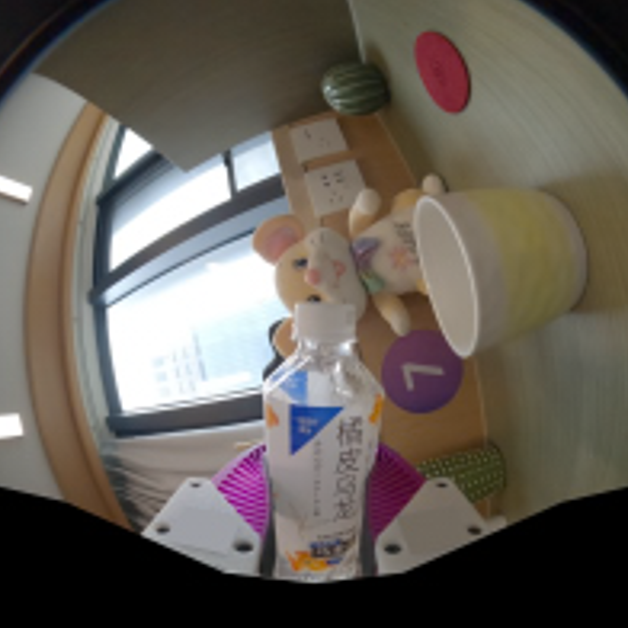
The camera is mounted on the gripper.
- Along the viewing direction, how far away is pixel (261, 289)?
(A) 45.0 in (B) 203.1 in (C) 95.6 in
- (A) 45.0 in
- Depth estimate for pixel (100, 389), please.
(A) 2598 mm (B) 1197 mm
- (B) 1197 mm
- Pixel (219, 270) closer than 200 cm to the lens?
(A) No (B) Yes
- (B) Yes
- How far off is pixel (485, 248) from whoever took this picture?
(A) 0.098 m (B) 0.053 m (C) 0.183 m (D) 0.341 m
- (A) 0.098 m
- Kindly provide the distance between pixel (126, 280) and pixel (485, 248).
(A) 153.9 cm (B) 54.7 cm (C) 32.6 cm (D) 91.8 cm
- (A) 153.9 cm
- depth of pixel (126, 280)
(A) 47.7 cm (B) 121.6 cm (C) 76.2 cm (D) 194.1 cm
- (B) 121.6 cm
